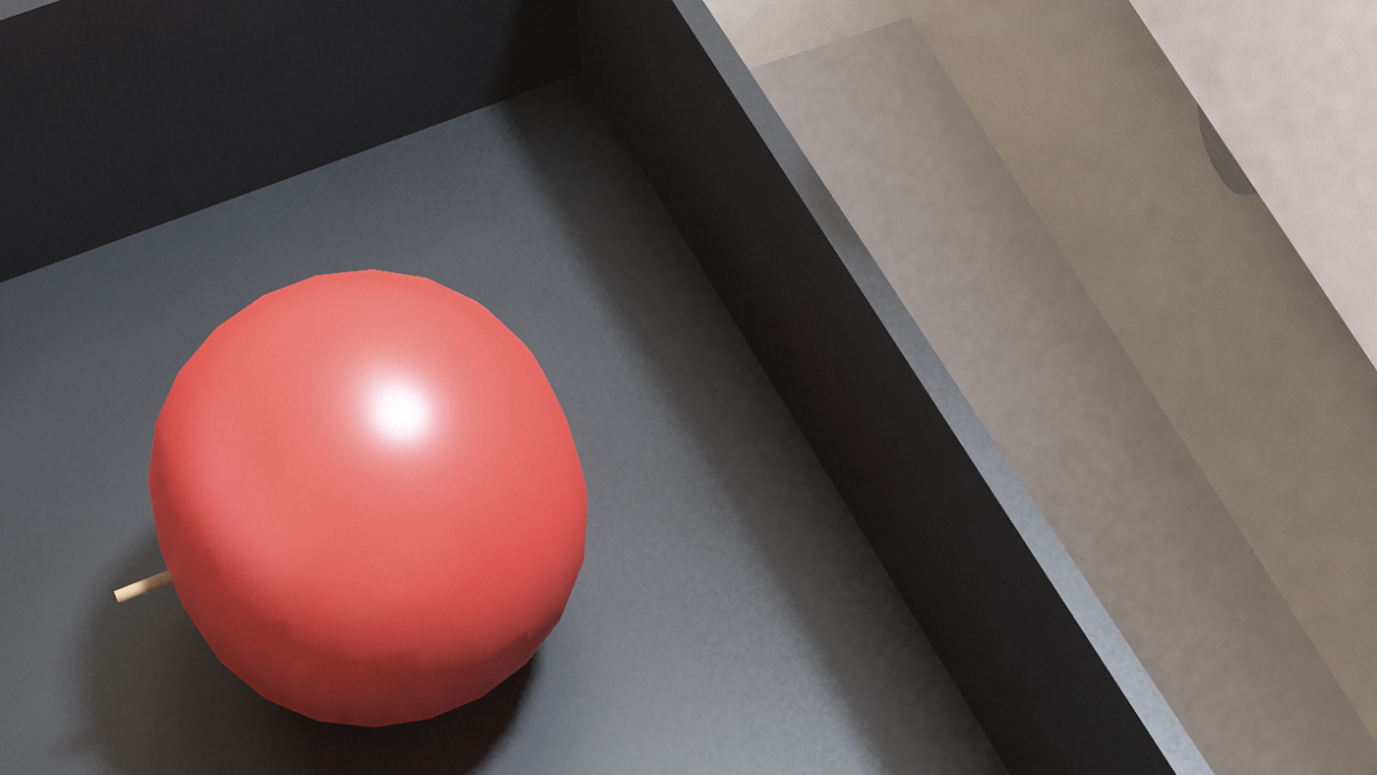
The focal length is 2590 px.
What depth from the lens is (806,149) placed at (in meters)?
0.573

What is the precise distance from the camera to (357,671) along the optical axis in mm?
441

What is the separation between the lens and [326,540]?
1.409ft

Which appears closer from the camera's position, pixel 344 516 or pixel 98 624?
pixel 344 516

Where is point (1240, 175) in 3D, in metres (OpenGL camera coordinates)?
(0.106, 0.041, -0.499)

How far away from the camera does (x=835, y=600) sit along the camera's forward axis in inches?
19.79

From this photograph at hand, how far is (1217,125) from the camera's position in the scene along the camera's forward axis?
423 millimetres

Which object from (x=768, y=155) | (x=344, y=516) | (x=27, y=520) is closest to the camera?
(x=344, y=516)

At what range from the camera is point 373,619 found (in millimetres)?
434

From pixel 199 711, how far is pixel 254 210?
0.123m

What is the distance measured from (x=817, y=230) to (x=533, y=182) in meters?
0.116

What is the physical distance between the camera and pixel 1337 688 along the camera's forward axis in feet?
1.610

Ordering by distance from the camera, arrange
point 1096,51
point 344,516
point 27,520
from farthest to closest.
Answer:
point 1096,51 → point 27,520 → point 344,516

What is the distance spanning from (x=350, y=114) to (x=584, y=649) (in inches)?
5.43

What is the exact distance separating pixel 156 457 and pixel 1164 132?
0.242 meters

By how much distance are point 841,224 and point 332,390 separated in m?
0.097

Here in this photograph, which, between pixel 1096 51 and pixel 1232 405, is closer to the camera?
pixel 1232 405

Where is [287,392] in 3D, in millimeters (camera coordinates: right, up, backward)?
(-67, -1, -435)

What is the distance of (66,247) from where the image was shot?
0.554 meters

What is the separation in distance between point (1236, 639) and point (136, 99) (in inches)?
9.67

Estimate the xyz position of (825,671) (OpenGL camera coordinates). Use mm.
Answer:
(26, -54, -494)

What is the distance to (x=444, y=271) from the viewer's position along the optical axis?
552mm
